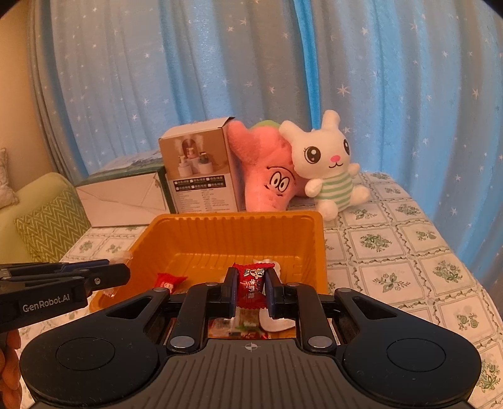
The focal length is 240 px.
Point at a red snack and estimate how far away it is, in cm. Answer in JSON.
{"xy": [250, 297], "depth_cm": 12.9}
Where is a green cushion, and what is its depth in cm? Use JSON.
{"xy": [49, 230], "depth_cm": 84.4}
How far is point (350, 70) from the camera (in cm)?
44.5
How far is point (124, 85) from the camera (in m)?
0.694
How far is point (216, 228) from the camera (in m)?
0.366
